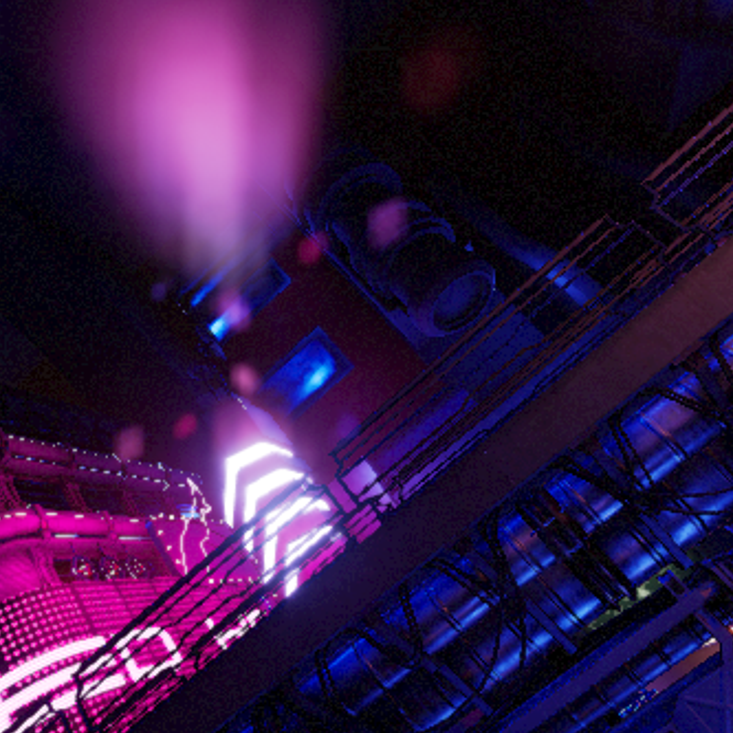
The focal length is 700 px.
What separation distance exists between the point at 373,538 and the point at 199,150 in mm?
66933

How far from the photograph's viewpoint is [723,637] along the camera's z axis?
997 cm

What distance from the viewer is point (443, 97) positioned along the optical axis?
232 ft

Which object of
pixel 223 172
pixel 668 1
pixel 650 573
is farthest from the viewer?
pixel 223 172

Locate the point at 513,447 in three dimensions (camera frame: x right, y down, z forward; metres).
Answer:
(1.73, 1.00, 9.26)

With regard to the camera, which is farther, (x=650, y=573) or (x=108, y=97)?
(x=108, y=97)

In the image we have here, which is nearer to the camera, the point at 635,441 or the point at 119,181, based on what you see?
the point at 635,441

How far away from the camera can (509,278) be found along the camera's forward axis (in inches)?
2549

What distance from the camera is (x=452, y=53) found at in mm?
71581

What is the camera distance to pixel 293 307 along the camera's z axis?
62854 mm

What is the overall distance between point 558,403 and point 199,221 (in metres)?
71.3

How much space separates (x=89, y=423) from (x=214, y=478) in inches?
488

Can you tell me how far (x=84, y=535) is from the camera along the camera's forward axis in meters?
32.3

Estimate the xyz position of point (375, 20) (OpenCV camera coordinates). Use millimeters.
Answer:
(400, -35569, 72867)

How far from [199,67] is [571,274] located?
111ft

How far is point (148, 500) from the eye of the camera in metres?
42.9

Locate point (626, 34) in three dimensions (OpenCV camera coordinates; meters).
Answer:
(17.25, -22.96, 52.04)

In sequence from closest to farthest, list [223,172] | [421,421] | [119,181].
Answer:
1. [421,421]
2. [119,181]
3. [223,172]

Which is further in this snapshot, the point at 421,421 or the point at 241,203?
the point at 241,203

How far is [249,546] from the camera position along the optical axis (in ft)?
158

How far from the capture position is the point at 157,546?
117 feet

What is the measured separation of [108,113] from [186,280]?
55.7 feet

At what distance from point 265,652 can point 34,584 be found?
900 inches
